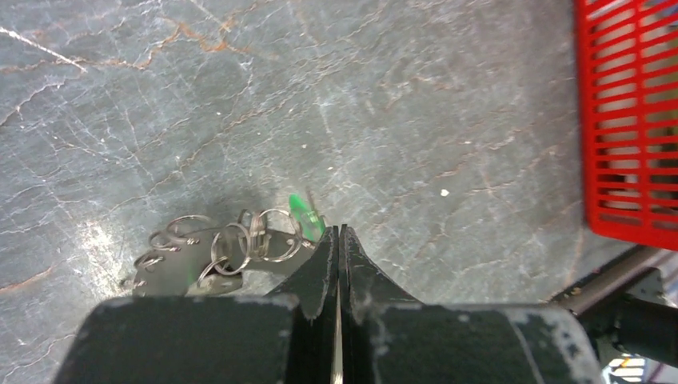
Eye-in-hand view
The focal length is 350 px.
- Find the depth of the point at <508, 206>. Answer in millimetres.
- The point at <508, 206> sits about 345 mm away.
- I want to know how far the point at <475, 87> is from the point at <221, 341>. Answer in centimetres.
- ~34.5 cm
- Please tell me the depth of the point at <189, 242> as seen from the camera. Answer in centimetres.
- Estimated at 21.8 cm.
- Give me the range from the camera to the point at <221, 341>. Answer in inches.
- I'd say 1.2 in.
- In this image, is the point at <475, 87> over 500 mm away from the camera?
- no
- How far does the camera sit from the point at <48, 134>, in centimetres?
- I'd estimate 19.2 cm.
